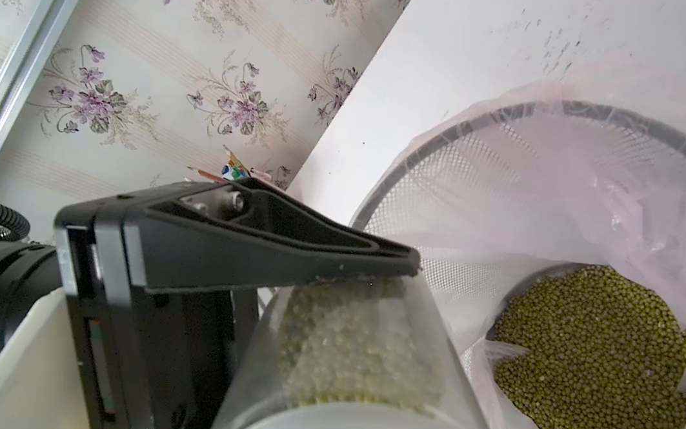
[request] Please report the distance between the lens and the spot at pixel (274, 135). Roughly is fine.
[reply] 30 in
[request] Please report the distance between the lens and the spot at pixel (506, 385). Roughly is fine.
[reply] 17 in
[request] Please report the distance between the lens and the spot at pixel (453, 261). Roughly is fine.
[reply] 14 in
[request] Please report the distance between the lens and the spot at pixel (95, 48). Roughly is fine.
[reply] 22 in
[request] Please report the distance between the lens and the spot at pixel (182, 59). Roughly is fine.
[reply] 24 in
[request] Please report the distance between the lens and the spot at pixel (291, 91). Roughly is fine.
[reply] 29 in
